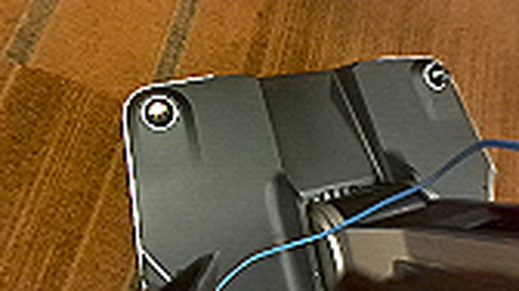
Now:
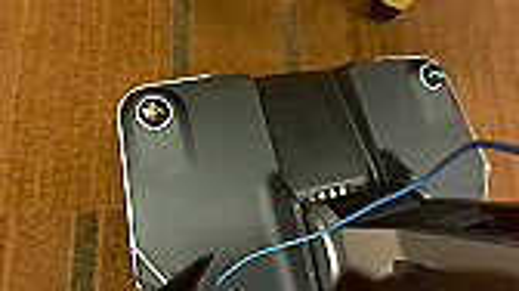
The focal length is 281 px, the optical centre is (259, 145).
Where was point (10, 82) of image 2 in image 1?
[61, 18]
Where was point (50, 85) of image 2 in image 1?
[94, 30]
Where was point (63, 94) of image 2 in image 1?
[103, 40]
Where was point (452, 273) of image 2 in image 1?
on the gripper
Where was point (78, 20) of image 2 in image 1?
out of view
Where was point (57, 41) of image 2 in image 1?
out of view
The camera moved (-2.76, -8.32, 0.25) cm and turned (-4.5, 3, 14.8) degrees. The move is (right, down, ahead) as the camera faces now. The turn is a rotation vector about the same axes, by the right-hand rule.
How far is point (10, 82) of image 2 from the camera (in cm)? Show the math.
Same point in image 1: (61, 18)
Lens distortion: small
With the camera's turn undone = (61, 18) rotated by (4.5, -3, -14.8) degrees = (0, 47)
Parallax in y = 47 - 82 = -35 px
Pixels from centre = 47 - 145 = -98 px
Depth = (focal length × move down - pixels from centre × move ahead) / parallax = (281 × (-8.32) - (-98) × 0.25) / (-35) = (-2337.92 - (-24.5)) / (-35) = -2313.42 / (-35) = 66.1 cm
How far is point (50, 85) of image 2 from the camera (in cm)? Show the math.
Same point in image 1: (94, 30)
Lens distortion: small
With the camera's turn undone = (94, 30) rotated by (4.5, -3, -14.8) degrees = (39, 51)
Parallax in y = 51 - 85 = -34 px
Pixels from centre = 51 - 145 = -94 px
Depth = (focal length × move down - pixels from centre × move ahead) / parallax = (281 × (-8.32) - (-94) × 0.25) / (-34) = (-2337.92 - (-23.5)) / (-34) = -2314.42 / (-34) = 68.1 cm
